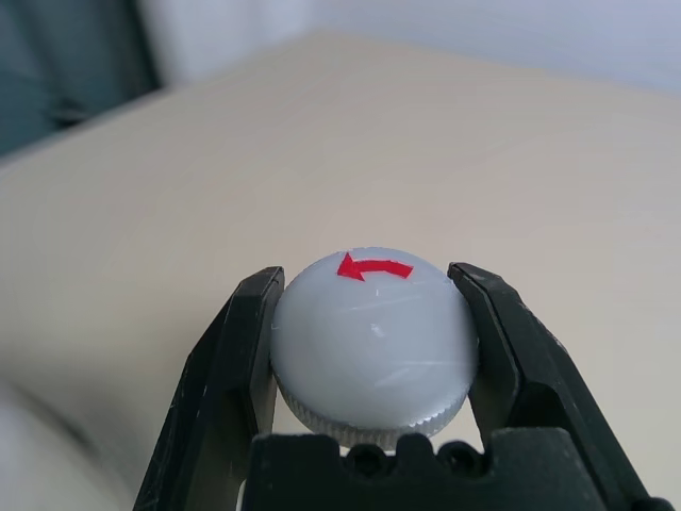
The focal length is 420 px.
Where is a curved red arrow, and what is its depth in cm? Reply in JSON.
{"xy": [375, 266], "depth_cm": 11.5}
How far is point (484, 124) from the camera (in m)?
0.698
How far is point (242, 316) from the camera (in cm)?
10.0
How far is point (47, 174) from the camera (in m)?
0.632
